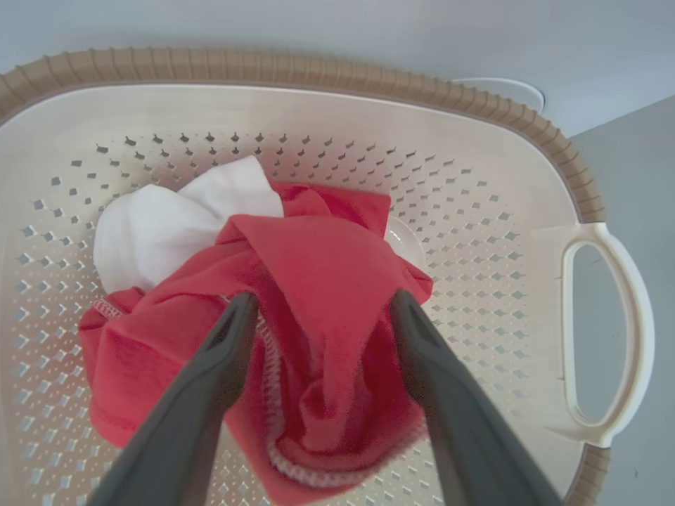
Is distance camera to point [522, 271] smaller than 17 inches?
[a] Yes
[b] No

a

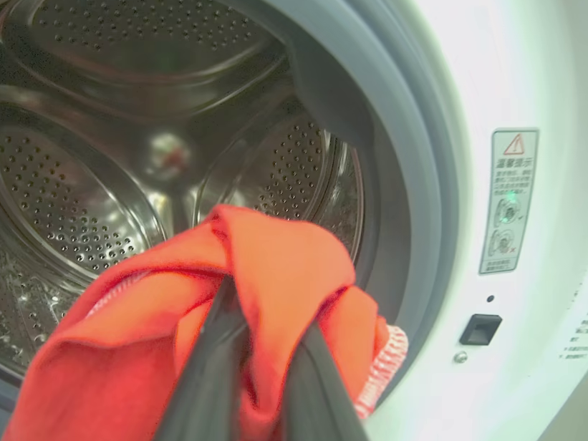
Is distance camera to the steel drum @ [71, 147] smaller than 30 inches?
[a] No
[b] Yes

b

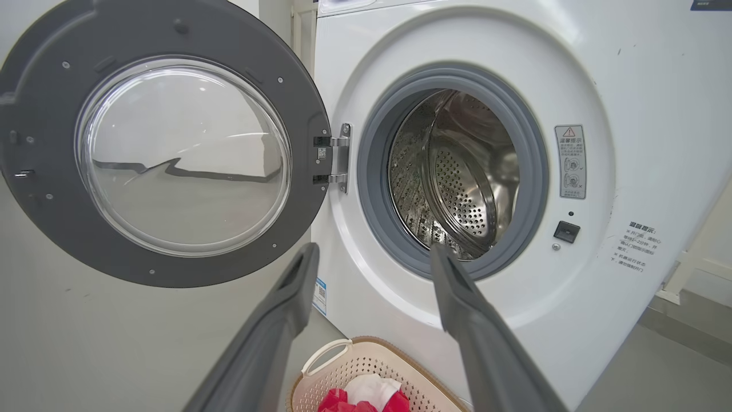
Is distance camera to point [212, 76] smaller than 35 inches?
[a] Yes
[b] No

a

